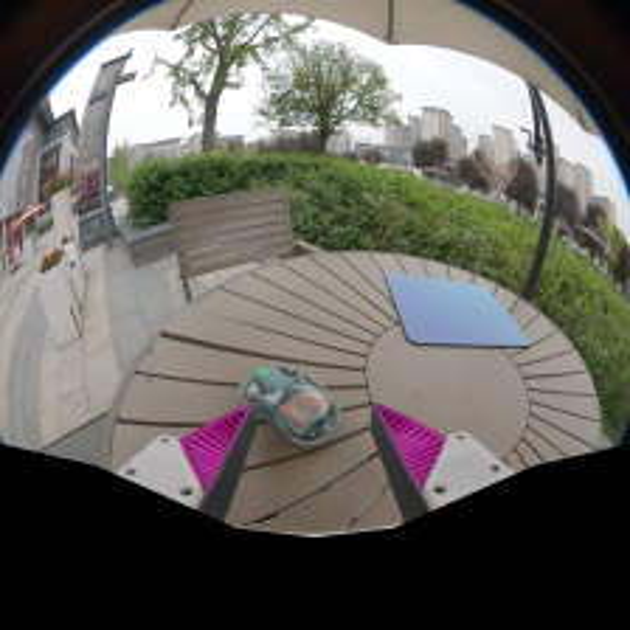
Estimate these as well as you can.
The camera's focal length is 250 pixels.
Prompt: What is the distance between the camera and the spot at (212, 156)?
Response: Depth: 254.1 centimetres.

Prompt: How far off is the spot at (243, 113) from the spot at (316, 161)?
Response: It comes to 267.1 centimetres.

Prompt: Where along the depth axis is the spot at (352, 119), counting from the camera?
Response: It's 451.6 centimetres away.

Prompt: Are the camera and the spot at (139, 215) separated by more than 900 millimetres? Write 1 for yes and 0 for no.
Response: 1

